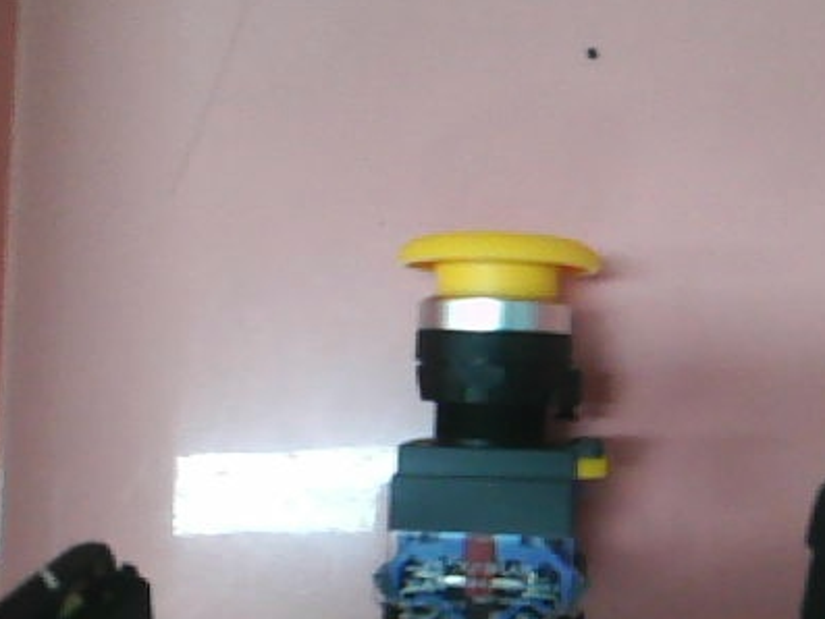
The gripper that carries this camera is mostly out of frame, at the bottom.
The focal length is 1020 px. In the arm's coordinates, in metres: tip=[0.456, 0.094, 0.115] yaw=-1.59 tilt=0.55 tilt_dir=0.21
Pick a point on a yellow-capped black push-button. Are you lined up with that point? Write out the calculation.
Yellow-capped black push-button: at (487, 460)
Where the gripper would land: (521, 576)
Error right in the picture ≈ -0.005 m
Error up in the picture ≈ 0.020 m
Picture right, in the arm's axes = (cos(yaw), sin(yaw)) = (cos(-1.59), sin(-1.59)) = (-0.019, -1.000)
Picture up, in the arm's axes = (-sin(yaw), cos(yaw)) = (1.000, -0.019)
Move = error right × picture right + error up × picture up = -0.005 × (-0.019, -1.000) + 0.020 × (1.000, -0.019) = (0.020, 0.005) m
New position = tip + move = (0.456, 0.094) + (0.020, 0.005) = (0.476, 0.099) m
Length of the move = √(0.020² + 0.005²) = 0.021 m
Lined up (within 0.02 m)? 0.021 ≥ 0.02, so no
